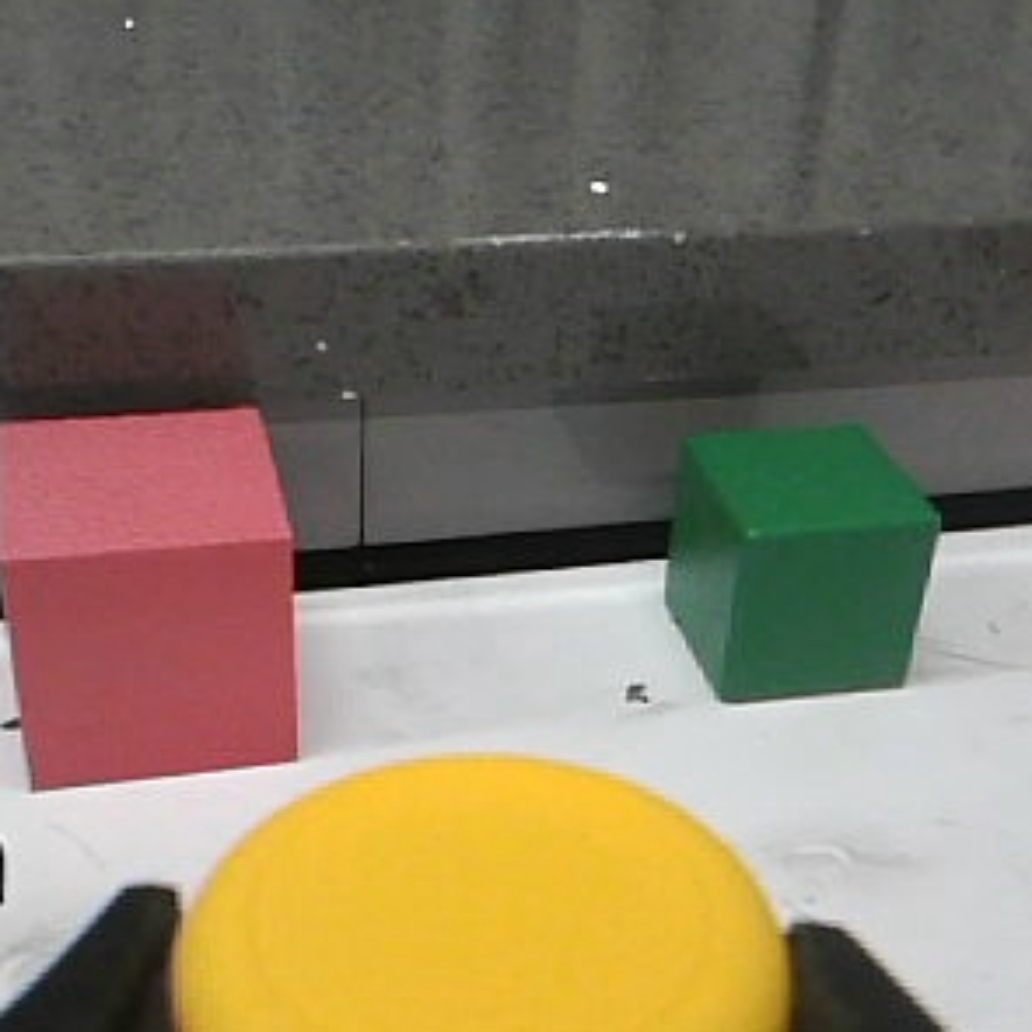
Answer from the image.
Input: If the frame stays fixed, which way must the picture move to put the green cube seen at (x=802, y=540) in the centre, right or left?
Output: Left
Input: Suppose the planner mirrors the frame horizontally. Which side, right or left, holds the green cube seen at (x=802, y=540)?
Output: Left
